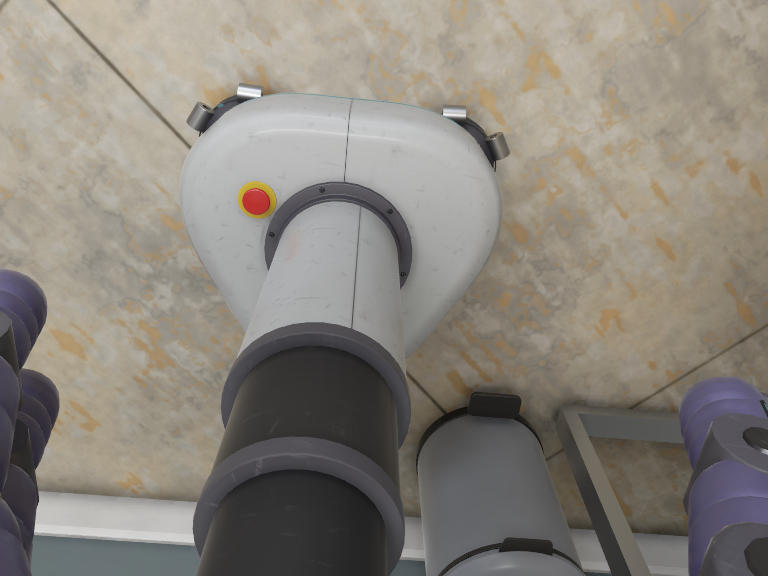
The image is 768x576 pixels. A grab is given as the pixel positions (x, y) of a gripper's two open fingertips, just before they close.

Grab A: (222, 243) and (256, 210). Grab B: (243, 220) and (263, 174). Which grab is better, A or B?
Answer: B

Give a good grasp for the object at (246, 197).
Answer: [[254, 177], [259, 220]]

